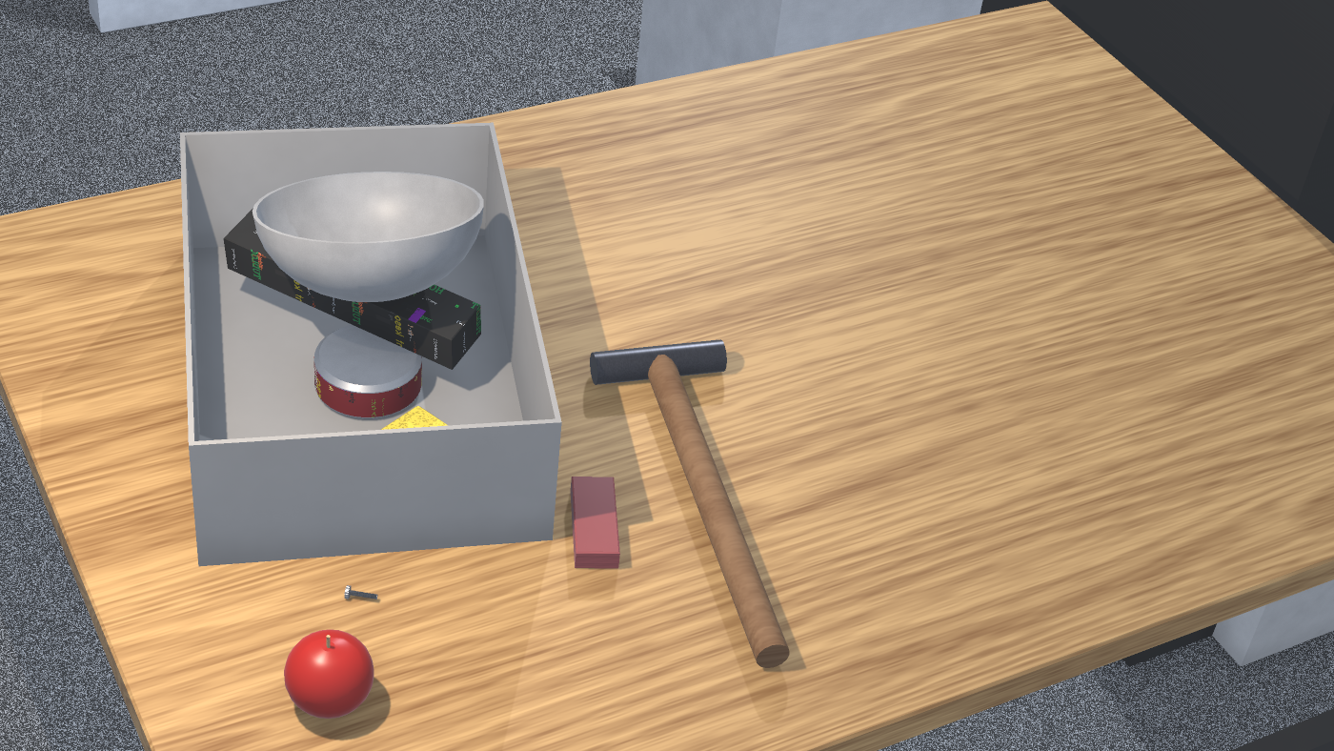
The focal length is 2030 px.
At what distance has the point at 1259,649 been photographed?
247.5 centimetres

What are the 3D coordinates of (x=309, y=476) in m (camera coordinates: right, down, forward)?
(-0.253, 0.071, 1.440)

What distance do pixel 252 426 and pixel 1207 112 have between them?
1.063 m

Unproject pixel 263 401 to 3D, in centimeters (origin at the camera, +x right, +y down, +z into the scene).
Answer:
(-32.0, 2.1, 161.3)

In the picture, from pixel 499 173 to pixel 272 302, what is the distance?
222 mm

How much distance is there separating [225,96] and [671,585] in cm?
193.6

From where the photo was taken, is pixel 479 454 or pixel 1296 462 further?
pixel 1296 462

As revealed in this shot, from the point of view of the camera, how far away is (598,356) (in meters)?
1.656

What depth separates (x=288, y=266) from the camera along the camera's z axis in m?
1.524

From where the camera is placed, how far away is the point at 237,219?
1.741m

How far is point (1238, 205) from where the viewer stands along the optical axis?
195.4 cm

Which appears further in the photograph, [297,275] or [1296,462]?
[1296,462]

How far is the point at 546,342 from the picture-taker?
1705 millimetres

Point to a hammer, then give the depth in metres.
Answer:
(701, 475), 1.564 metres

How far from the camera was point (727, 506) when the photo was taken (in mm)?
1541

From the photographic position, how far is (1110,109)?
206.4 centimetres

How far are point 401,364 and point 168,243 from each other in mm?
287

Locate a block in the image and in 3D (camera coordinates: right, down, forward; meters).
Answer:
[595, 522], at (-0.054, 0.110, 1.524)

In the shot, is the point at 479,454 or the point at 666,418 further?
the point at 666,418
